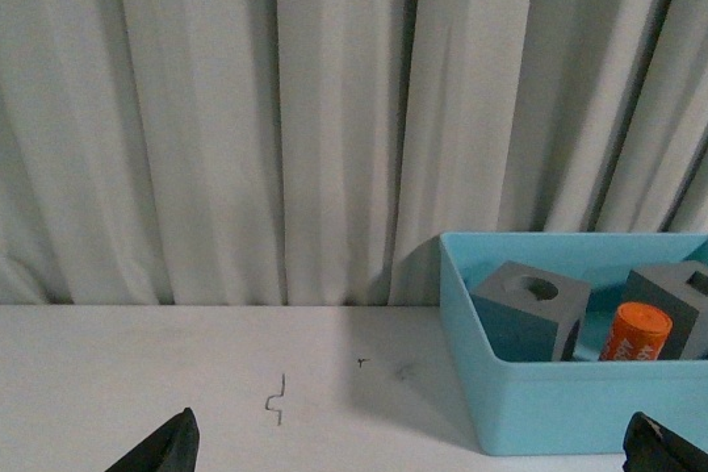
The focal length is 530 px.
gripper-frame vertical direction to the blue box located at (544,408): down
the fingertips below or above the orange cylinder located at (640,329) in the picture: below
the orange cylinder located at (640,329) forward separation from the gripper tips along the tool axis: 289 millimeters
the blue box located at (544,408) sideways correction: right 139 millimeters
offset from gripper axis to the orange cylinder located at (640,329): right 231 millimeters, down 164 millimeters
